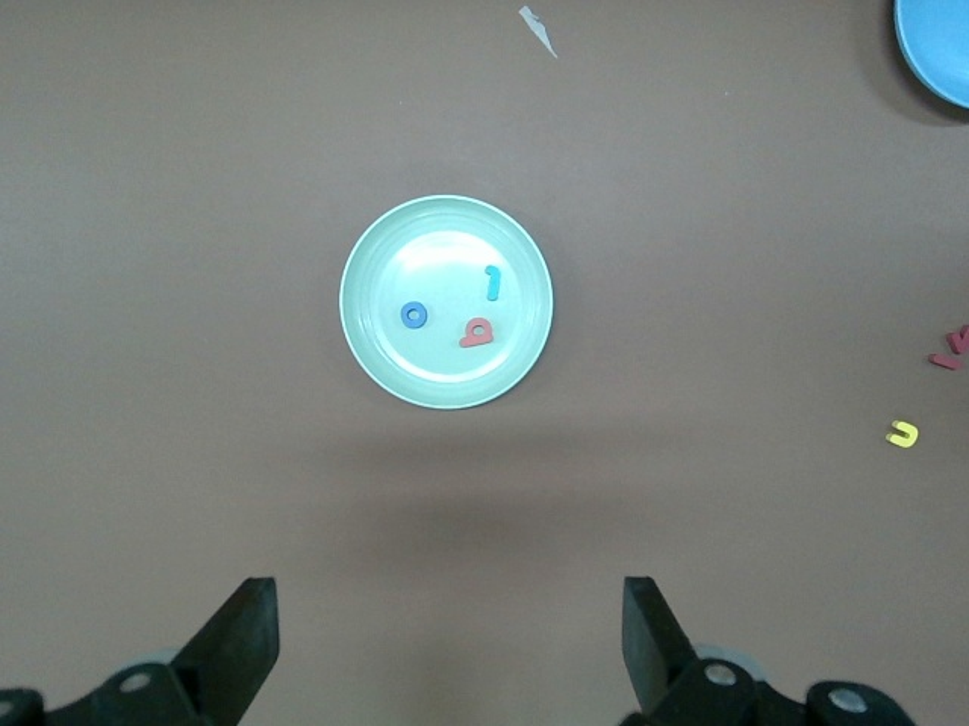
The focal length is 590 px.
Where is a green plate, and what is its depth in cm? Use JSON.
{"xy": [379, 347], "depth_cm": 56.3}
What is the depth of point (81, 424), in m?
0.589
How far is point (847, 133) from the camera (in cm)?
54.6
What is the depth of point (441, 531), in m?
0.598
